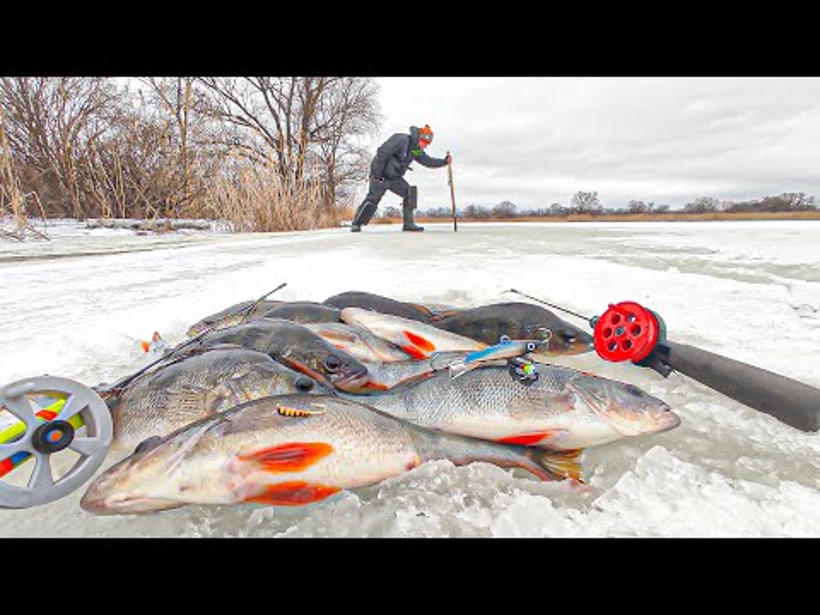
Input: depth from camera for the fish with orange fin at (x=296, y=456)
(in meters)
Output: 0.281 m or so.
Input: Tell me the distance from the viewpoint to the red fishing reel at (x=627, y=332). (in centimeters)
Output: It's about 42.8 cm away.
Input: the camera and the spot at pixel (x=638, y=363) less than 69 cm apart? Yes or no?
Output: yes
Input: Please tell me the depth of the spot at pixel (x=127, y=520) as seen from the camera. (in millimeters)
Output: 261 mm.
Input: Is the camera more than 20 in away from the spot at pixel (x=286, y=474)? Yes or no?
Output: no
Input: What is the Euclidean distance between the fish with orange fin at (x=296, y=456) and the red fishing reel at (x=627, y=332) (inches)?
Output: The distance is about 12.1 in.
